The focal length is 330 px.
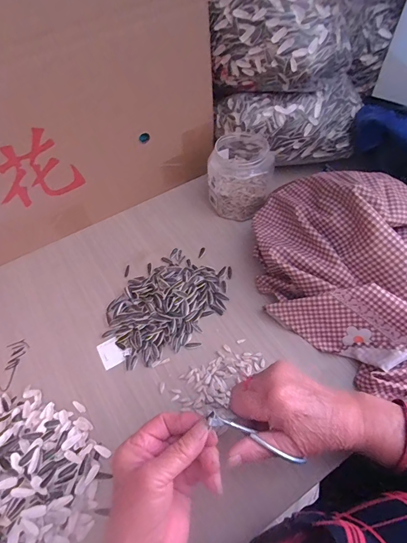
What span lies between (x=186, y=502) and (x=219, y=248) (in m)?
0.353

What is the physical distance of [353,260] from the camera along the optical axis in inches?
16.41

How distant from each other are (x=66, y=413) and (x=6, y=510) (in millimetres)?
102

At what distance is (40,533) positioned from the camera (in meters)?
0.328

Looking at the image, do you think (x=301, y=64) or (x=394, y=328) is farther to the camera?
(x=301, y=64)

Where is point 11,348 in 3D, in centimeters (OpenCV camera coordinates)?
(-27.0, 10.9, 46.2)

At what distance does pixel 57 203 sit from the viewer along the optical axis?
1.719 ft

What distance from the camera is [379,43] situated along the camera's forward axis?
0.580m

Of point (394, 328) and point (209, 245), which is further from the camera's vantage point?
point (209, 245)

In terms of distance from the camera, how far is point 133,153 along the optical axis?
556 millimetres

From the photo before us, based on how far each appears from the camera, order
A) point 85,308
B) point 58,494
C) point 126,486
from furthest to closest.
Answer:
point 85,308
point 58,494
point 126,486

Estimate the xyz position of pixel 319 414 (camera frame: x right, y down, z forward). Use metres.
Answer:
(0.102, 0.126, 0.290)

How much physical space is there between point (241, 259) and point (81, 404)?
303mm

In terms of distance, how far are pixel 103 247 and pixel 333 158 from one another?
432 mm

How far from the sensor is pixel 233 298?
48.4 centimetres

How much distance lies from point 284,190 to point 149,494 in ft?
1.394

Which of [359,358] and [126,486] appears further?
[359,358]

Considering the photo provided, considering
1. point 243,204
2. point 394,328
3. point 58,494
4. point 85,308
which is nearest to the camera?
point 58,494

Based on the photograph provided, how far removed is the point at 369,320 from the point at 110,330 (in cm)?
34.3

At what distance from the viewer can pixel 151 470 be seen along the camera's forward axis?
0.835ft

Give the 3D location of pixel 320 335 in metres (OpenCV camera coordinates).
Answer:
(0.155, 0.084, 0.434)

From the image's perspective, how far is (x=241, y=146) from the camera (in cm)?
58.4

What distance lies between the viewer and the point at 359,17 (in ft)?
1.902
